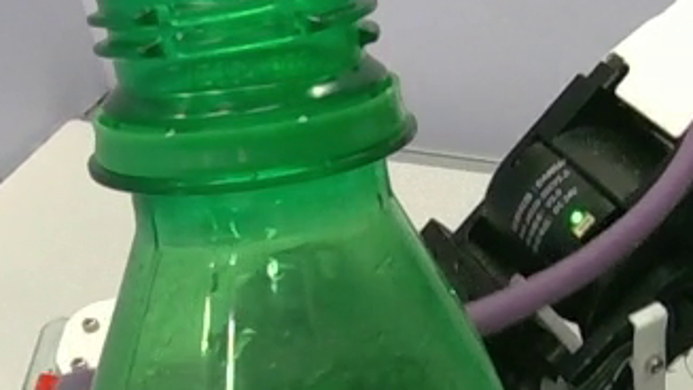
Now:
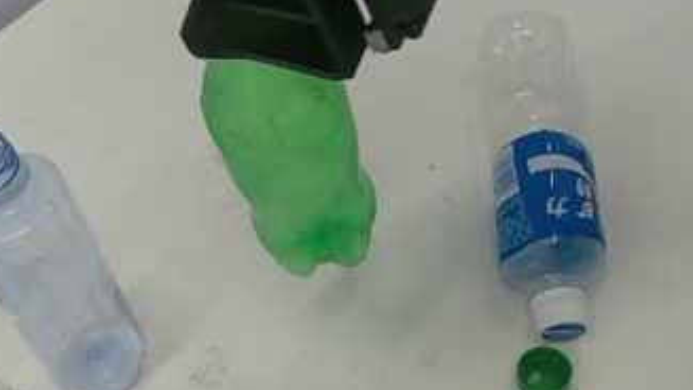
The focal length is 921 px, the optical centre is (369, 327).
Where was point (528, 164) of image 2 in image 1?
out of view
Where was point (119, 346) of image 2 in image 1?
out of view
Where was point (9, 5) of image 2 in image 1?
out of view
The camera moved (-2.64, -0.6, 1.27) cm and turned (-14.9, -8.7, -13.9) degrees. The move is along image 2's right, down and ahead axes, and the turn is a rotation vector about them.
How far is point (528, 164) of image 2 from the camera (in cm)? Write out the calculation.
Same point in image 1: out of view, so can't triangulate
Depth by eye ≈ 52.4 cm
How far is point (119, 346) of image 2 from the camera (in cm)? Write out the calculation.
Same point in image 1: out of view, so can't triangulate
Depth by eye ≈ 50.6 cm
